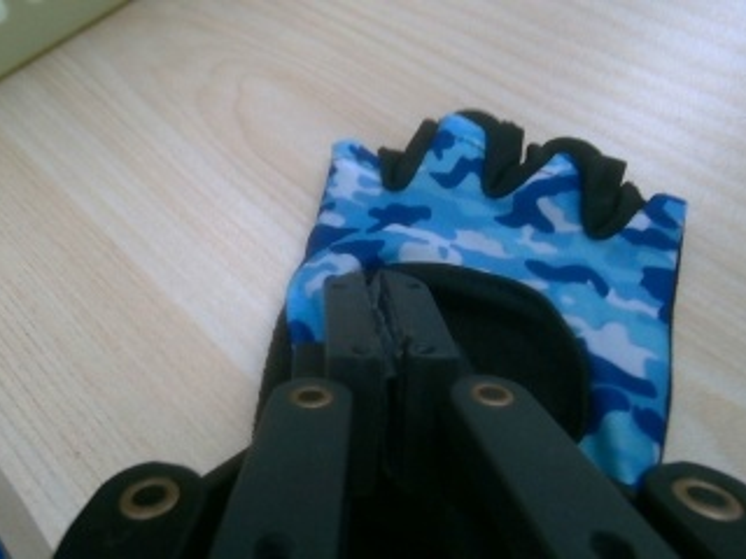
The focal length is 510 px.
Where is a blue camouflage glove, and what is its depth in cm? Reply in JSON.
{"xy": [539, 222], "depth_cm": 12.3}
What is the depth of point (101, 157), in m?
0.16
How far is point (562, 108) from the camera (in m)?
0.15
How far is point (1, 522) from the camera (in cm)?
10.8
